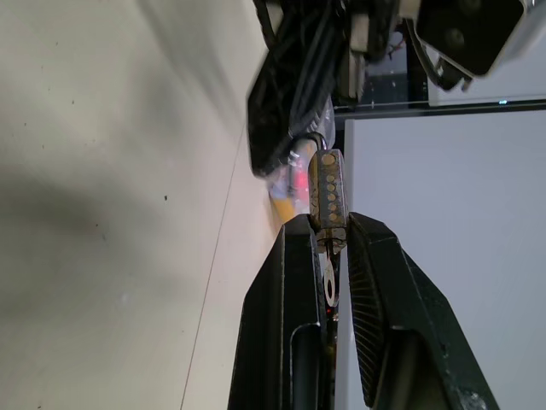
### Width across the padlock located at (327, 192), please.
0.011 meters.

